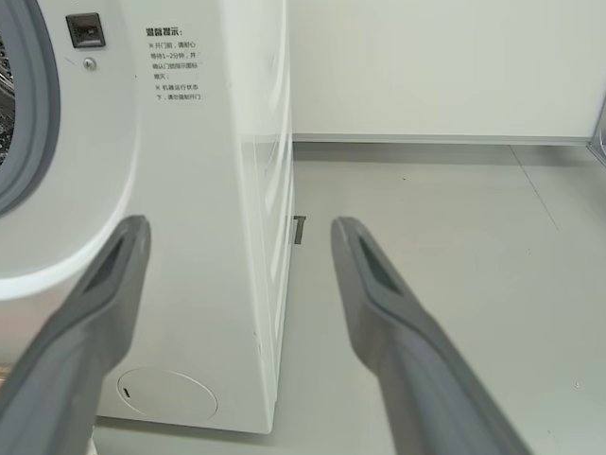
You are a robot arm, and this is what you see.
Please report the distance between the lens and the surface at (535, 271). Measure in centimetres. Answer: About 81.2 cm.
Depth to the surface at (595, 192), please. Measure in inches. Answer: About 39.2 in.
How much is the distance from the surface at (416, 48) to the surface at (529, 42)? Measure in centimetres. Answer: About 18.8 cm.
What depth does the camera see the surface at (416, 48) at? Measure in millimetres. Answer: About 887 mm.
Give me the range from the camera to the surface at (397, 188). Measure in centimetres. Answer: About 100.9 cm.
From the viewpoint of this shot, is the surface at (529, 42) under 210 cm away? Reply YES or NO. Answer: YES.
